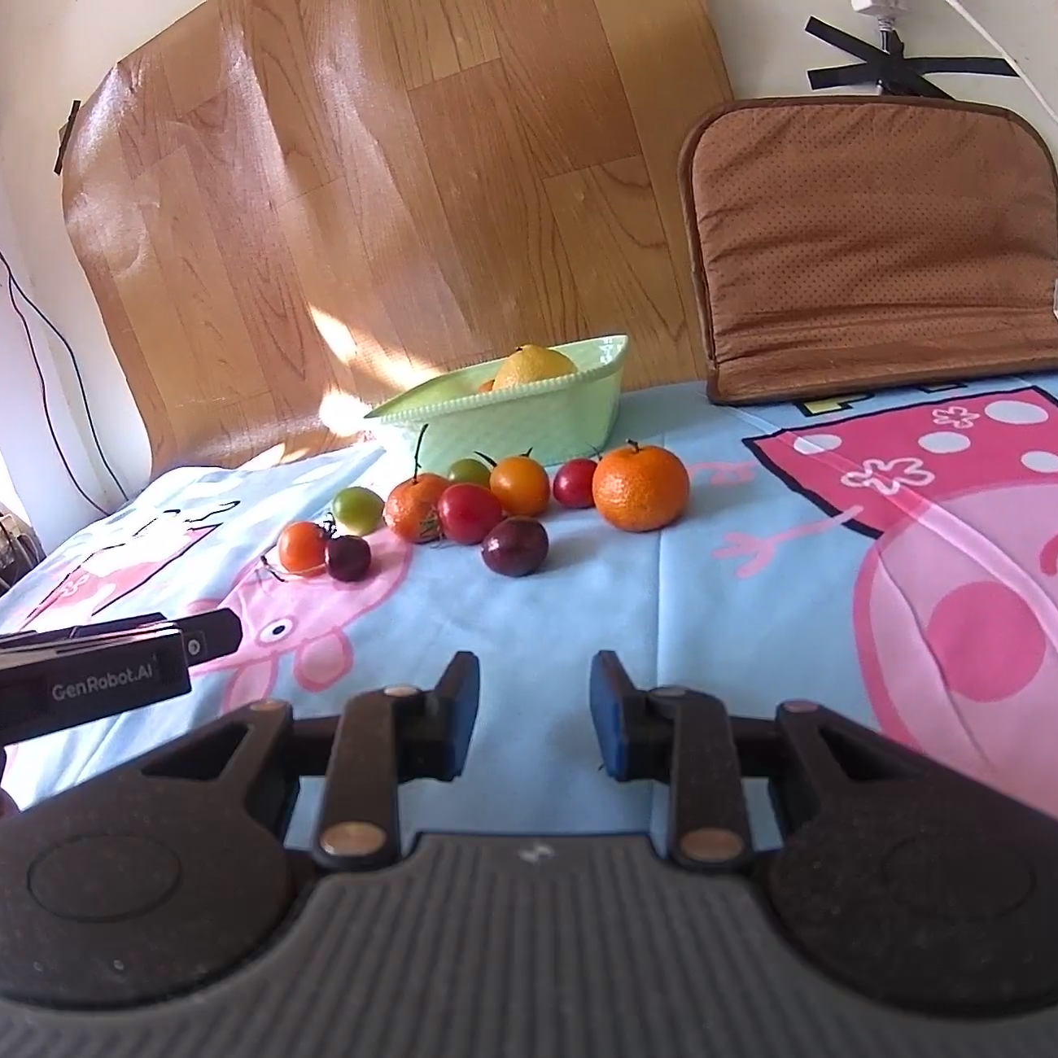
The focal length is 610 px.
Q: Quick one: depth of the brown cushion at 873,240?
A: around 0.418 m
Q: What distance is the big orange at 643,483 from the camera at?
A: around 0.250 m
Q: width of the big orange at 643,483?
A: around 0.042 m
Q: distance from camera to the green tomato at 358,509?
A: around 0.341 m
